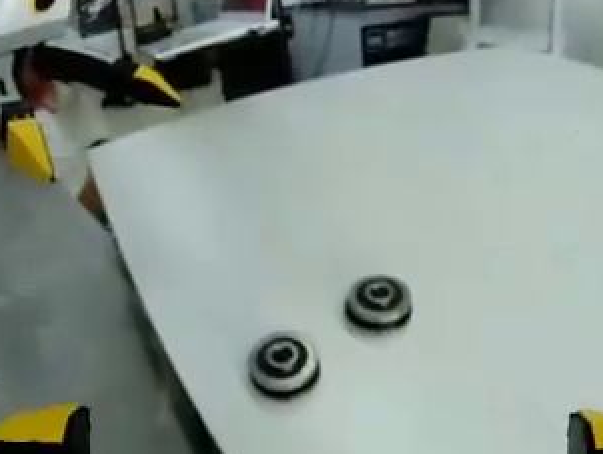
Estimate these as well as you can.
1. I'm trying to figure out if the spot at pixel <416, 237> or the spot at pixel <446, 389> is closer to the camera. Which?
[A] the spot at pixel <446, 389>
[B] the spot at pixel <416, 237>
A
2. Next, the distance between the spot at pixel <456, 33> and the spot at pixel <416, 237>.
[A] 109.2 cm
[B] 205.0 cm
B
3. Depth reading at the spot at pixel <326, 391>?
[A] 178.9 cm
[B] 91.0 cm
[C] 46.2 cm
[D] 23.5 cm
D
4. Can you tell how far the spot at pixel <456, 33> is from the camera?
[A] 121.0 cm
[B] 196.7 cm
B
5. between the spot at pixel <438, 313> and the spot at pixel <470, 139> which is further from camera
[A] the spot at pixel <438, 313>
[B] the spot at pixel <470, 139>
B
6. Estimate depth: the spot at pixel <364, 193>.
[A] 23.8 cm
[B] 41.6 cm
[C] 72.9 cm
B
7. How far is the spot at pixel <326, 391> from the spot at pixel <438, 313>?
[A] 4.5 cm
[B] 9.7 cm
B
